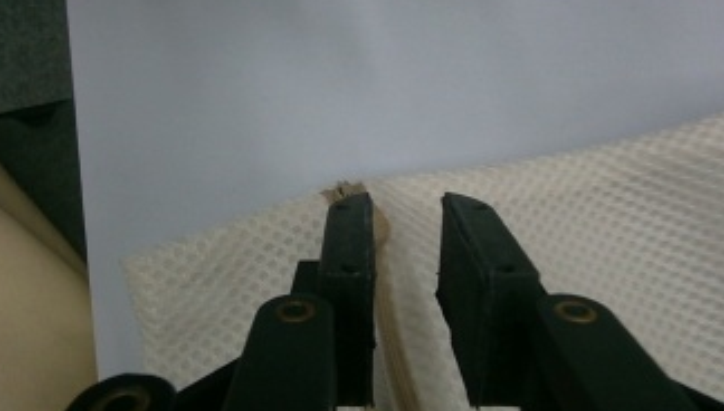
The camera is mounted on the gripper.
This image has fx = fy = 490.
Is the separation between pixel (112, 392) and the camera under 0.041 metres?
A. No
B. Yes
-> A
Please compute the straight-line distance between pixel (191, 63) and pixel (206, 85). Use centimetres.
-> 1.1 centimetres
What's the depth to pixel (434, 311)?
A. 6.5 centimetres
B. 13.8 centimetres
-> B
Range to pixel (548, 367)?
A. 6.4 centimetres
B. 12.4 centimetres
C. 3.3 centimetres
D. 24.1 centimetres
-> A
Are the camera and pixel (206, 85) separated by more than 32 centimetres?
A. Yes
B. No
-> B
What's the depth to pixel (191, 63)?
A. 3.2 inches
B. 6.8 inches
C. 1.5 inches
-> B
